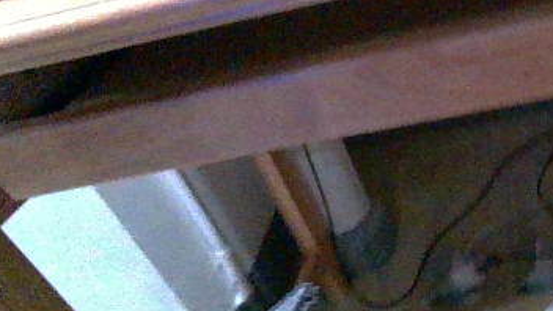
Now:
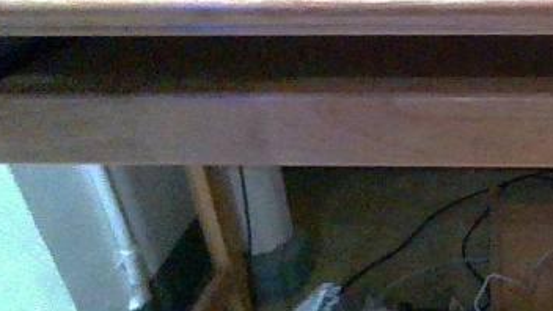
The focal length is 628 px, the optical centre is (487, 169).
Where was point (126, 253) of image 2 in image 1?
[221, 254]
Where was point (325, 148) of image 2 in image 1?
[377, 111]
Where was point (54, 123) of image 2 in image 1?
[117, 138]
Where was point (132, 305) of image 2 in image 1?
[237, 301]
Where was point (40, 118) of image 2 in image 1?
[103, 136]
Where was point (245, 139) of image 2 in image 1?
[297, 117]
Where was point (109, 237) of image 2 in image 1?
[202, 242]
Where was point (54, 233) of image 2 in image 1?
[152, 246]
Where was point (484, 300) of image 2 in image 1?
out of view
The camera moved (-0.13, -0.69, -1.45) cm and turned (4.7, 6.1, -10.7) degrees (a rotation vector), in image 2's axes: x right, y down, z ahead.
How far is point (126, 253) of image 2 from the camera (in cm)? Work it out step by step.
In image 1: (221, 254)
Lens distortion: small
With the camera's turn undone = (221, 254) rotated by (-4.7, -6.1, 10.7) degrees = (117, 252)
Disparity in x = 117 − 126 = -9 px, too small to triangulate
Depth by eye ≈ 92.7 cm
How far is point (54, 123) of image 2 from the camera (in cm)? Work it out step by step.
In image 1: (117, 138)
Lens distortion: too large to triangulate
Depth by eye ≈ 36.5 cm
